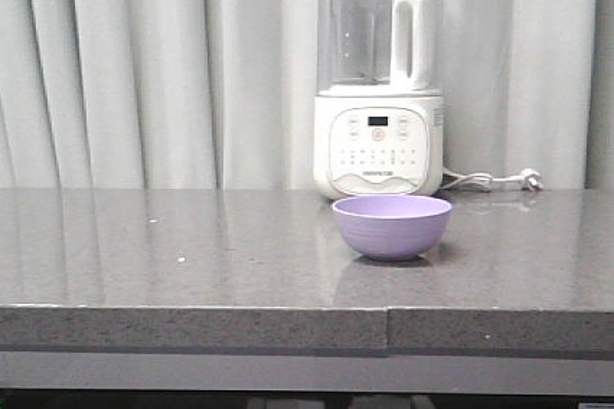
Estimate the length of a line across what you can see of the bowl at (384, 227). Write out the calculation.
Real size: about 11.5 cm
Edges: (339, 227), (446, 227)
Size in the image = 446 - 339 = 107 px
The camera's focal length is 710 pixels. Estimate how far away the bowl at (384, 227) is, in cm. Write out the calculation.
Distance from the camera = focal length * real size / size in the image = 710 * 11.5 / 107 = 76.3 cm
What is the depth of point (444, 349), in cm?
65.5
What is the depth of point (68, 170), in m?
1.299
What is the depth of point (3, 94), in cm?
126.4
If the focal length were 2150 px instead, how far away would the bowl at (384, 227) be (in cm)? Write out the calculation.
Distance from the camera = focal length * real size / size in the image = 2150 * 11.5 / 107 = 231.1 cm
